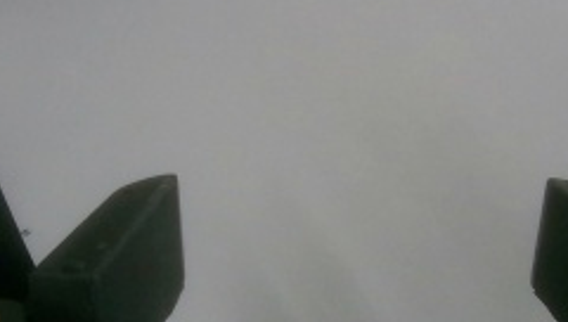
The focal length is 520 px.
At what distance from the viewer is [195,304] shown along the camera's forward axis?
186 mm

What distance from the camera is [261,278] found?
19.2cm

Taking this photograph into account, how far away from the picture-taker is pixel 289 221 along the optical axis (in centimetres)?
20.5

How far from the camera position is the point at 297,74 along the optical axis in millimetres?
250

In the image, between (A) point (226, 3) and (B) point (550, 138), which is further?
(A) point (226, 3)

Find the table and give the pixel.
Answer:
(379, 65)

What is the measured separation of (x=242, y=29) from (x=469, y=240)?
0.152 m

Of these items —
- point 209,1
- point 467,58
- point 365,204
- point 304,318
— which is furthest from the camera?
point 209,1

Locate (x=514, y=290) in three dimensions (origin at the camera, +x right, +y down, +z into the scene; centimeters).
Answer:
(8.8, 4.9, 19.0)

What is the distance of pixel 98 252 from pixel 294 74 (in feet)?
0.622

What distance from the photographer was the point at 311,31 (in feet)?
0.875

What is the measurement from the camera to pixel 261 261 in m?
0.196

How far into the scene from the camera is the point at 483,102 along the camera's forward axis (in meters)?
0.241

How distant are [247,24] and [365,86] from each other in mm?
71

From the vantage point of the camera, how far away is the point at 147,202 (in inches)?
3.45

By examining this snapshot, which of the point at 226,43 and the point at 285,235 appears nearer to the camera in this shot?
the point at 285,235

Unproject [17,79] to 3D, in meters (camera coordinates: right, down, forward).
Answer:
(-0.123, -0.038, 0.246)

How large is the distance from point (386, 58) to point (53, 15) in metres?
0.172
